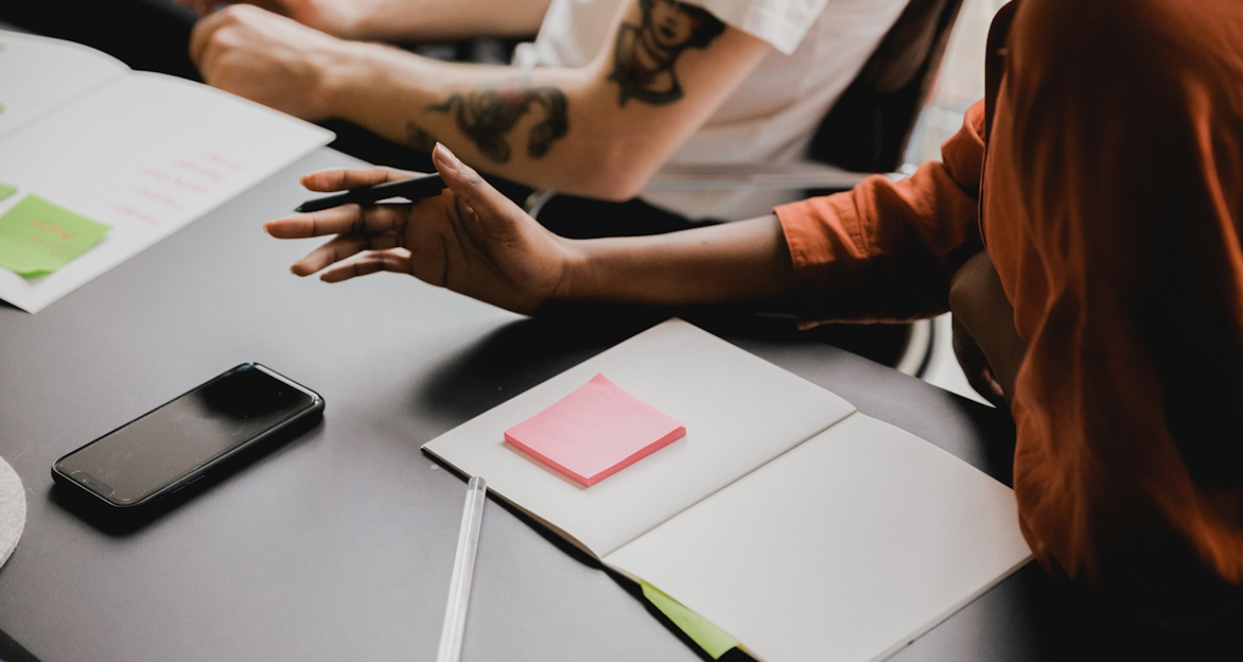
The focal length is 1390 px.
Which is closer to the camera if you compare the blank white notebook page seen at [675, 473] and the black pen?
the blank white notebook page

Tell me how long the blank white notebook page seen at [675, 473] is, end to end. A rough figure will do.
22 cm

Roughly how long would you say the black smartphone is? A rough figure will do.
14 cm

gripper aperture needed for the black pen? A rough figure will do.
1 cm

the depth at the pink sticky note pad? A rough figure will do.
78 cm

